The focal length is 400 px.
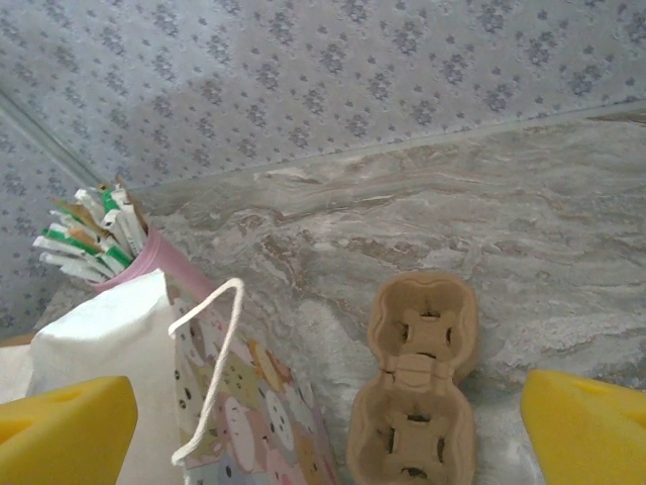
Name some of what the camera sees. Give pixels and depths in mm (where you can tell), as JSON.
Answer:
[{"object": "cord handle", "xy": [215, 377]}, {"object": "cup carrier", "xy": [422, 376], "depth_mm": 358}]

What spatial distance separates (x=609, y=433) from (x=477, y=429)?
36.7cm

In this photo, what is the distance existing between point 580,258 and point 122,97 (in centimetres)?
79.5

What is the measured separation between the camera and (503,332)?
1.416 feet

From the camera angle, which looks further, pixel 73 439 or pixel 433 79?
pixel 433 79

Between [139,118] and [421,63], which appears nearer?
[421,63]

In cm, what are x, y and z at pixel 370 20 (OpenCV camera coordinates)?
(6.6, -31.5, 55.4)

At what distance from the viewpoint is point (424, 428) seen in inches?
14.48

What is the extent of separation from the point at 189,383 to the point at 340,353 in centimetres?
28.4

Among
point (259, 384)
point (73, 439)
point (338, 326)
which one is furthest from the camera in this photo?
point (338, 326)

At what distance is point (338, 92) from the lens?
65.6 cm

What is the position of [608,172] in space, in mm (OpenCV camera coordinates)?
(366, -91, 503)

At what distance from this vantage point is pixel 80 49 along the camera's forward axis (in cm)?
67.3

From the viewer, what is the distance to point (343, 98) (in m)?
0.663

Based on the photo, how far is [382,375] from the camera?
378 millimetres

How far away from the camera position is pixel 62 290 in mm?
792

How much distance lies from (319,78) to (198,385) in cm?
54.2

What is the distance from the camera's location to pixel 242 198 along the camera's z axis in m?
0.754
